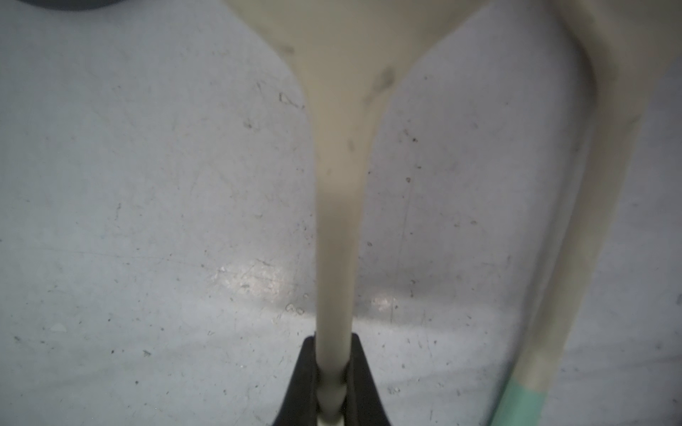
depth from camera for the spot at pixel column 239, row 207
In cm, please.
10.1
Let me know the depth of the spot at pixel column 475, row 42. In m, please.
0.082
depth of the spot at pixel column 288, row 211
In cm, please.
10.1
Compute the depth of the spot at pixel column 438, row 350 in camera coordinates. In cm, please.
11.1
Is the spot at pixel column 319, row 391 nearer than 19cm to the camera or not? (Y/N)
Y
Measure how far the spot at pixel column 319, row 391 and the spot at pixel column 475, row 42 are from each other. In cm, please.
12.3
